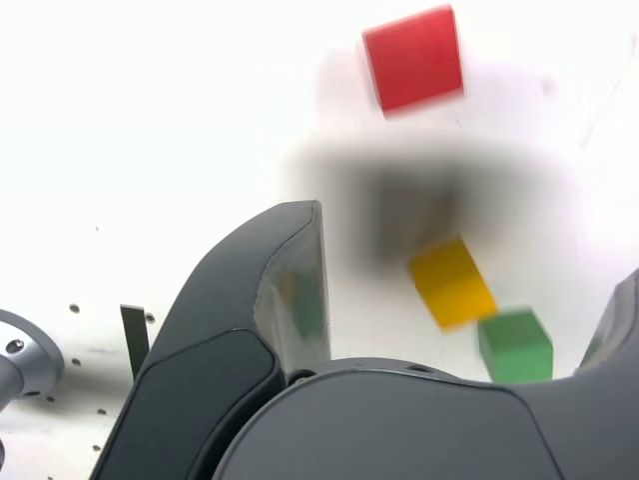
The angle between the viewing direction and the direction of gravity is 29 deg.
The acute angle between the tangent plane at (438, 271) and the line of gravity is 19 deg.
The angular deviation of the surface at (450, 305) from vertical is 70 deg.
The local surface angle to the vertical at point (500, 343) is 0 deg.
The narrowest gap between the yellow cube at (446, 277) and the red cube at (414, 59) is 11.2 cm.
